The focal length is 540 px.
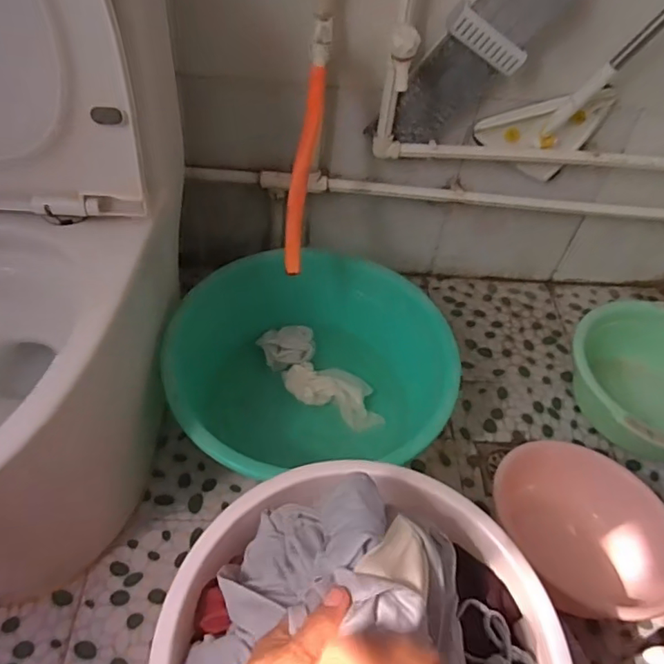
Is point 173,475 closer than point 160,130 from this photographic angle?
No

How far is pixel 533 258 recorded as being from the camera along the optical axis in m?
1.16

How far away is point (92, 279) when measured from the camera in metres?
0.65

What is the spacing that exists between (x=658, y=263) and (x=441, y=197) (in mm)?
509

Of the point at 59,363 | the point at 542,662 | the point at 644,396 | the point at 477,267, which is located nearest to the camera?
the point at 542,662

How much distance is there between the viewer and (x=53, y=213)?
68.4 cm

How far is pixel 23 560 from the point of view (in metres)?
0.73

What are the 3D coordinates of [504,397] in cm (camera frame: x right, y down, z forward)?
(32.2, 12.2, 102.3)

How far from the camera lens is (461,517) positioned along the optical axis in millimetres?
515

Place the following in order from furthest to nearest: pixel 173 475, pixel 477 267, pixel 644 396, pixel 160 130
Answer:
pixel 477 267
pixel 644 396
pixel 173 475
pixel 160 130

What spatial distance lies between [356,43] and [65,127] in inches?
18.82

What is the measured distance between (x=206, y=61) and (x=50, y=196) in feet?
1.09

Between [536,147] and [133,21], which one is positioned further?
[536,147]

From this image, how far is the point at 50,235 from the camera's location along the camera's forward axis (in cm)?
69.6

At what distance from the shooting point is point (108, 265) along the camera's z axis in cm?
66.1

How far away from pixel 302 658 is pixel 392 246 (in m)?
0.90

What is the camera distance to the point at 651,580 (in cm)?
77.8

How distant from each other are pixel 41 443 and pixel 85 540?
160 mm

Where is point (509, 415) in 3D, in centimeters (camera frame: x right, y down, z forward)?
(32.3, 15.2, 99.8)

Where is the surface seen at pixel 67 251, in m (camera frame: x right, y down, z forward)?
(-0.339, -0.104, 0.686)

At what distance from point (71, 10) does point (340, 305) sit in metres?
0.60

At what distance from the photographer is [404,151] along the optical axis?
3.079ft

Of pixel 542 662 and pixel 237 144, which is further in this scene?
pixel 237 144
